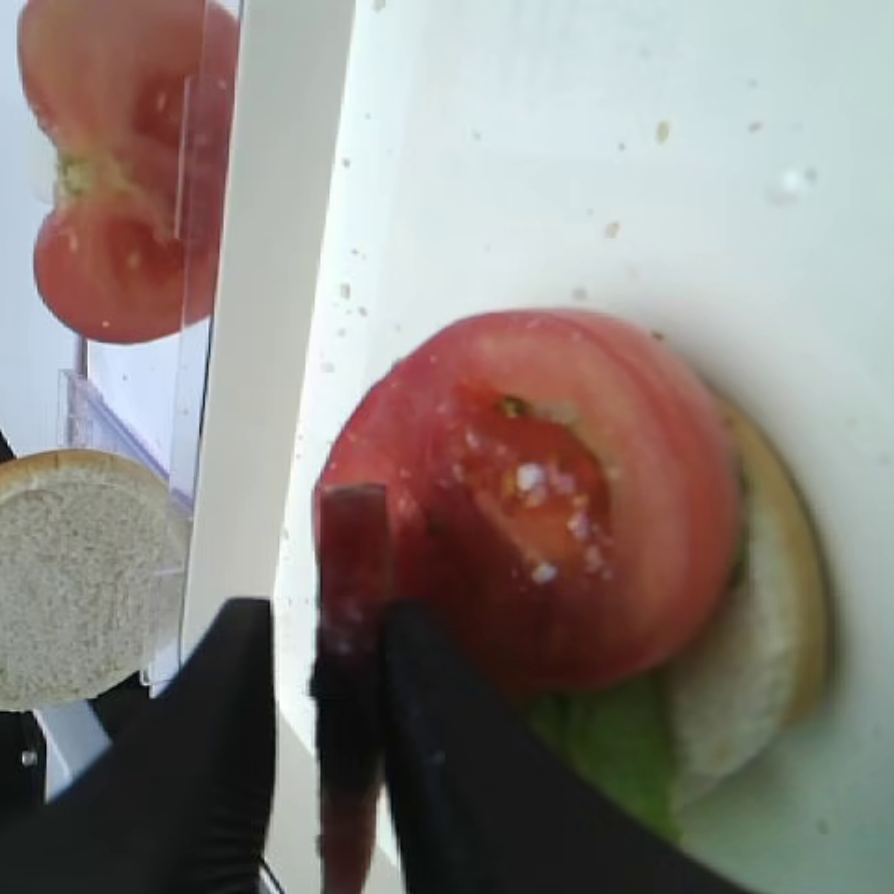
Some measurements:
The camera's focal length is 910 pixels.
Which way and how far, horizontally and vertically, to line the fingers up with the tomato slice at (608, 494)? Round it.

right by 4 cm, up by 2 cm

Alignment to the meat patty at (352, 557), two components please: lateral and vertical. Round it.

right by 0 cm, up by 2 cm

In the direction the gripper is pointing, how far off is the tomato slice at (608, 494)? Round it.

roughly 1 cm

